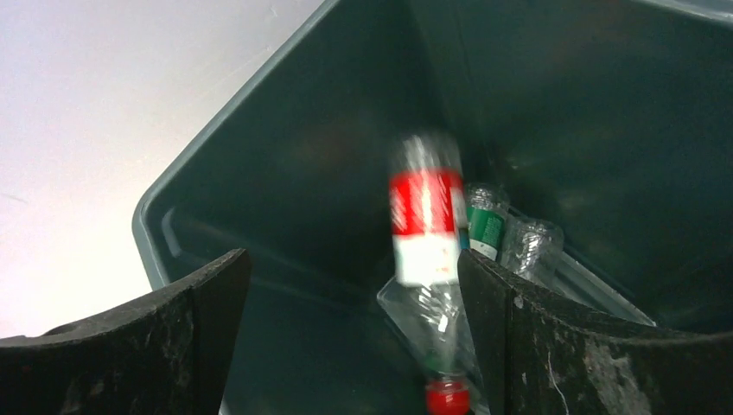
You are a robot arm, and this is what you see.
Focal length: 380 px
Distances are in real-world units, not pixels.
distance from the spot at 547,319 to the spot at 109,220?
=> about 19.5 in
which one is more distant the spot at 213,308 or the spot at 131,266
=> the spot at 131,266
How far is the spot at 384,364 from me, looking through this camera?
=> about 13.8 in
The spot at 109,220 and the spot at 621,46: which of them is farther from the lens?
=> the spot at 109,220
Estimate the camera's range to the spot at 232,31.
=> about 12.3 in
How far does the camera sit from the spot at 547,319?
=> about 3.1 in
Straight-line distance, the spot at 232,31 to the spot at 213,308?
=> about 10.8 in
